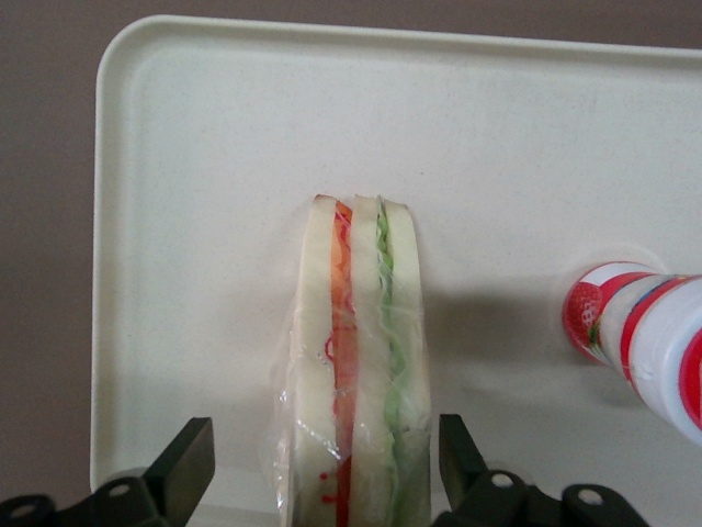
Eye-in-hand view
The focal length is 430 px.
If I'm looking through this camera, how far away is pixel column 588, row 469 in meters? Reply in plain English. Answer: As far as I can tell, pixel column 588, row 469 is 0.203 m from the camera.
Pixel column 326, row 393 is less than 0.063 m from camera, true? True or false? Answer: false
Along the viewing direction, how far away is pixel column 406, row 399 in meters? Reply in plain English. Answer: Pixel column 406, row 399 has a depth from the camera of 0.132 m.
Assess if pixel column 208, row 467 is at a larger distance from the camera than pixel column 227, row 368. True or false? Answer: false
From this vantage point, how far off is pixel column 279, row 479 in meters? Reply in plain English. Answer: The camera's distance to pixel column 279, row 479 comes out to 0.136 m.
For this image, determine the depth of pixel column 196, row 473. Answer in meters. Reply in plain English. Answer: The photo places pixel column 196, row 473 at a depth of 0.132 m.
